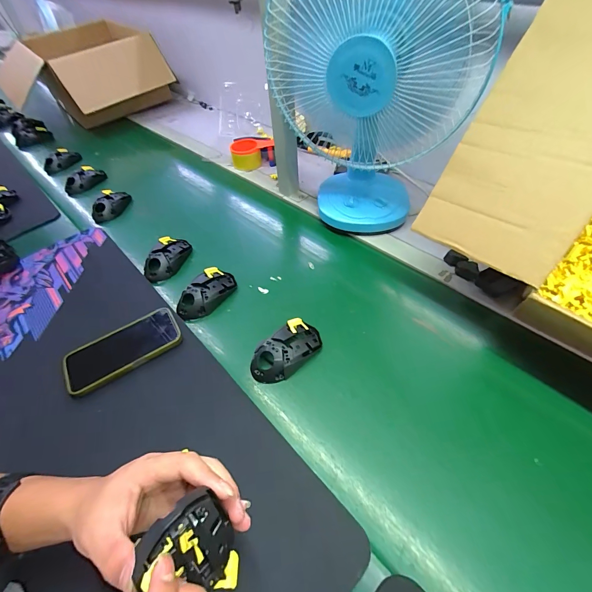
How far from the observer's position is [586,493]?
339 mm

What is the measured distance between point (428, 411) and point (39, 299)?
0.683m

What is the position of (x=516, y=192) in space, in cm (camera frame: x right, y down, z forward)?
(28.1, -13.2, 39.3)

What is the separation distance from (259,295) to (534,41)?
0.515m

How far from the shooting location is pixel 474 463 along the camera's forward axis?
1.243 feet

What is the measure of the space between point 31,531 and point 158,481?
120 millimetres

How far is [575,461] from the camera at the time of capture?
0.357 meters

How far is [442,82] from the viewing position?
421mm

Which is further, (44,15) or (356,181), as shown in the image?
(44,15)

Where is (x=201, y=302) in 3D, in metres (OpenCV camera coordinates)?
(-0.160, 0.011, 0.523)

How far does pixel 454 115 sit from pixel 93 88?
120.2 centimetres

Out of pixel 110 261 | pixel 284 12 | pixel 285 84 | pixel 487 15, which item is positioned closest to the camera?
pixel 487 15

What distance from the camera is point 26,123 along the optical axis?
105.8 cm

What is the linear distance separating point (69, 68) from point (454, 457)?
1514 millimetres

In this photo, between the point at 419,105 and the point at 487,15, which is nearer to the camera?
the point at 487,15

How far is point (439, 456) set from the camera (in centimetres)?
39.3

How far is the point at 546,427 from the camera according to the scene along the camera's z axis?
0.381 metres

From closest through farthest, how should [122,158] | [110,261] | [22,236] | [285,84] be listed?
[285,84]
[110,261]
[22,236]
[122,158]

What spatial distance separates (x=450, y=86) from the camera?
0.425m

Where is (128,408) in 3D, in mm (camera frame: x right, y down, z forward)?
(-232, 156, 428)

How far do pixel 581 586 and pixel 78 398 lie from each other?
60.7 cm

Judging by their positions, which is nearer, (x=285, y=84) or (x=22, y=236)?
(x=285, y=84)

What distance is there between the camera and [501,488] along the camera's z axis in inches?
14.02
